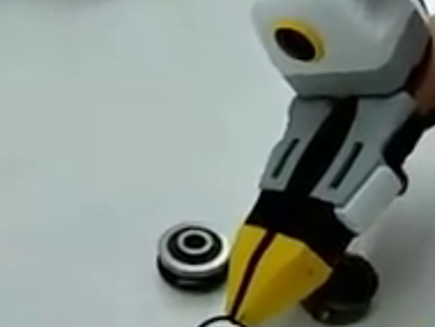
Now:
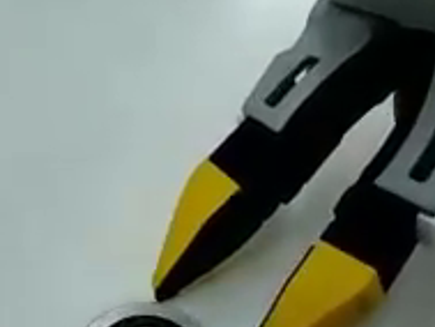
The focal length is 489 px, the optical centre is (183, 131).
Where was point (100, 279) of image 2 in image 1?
[176, 222]
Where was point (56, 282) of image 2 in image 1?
[152, 223]
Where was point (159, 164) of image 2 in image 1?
[214, 168]
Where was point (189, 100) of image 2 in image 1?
[236, 133]
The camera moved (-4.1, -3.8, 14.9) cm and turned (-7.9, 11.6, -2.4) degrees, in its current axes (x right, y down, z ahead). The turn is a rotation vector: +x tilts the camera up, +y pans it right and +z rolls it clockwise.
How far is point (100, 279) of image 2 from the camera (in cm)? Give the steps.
Match in image 1: (176, 222)
Lens distortion: too large to triangulate
Depth ≈ 16.6 cm
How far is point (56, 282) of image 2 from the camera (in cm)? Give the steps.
Match in image 1: (152, 223)
Lens distortion: too large to triangulate
Depth ≈ 16.2 cm
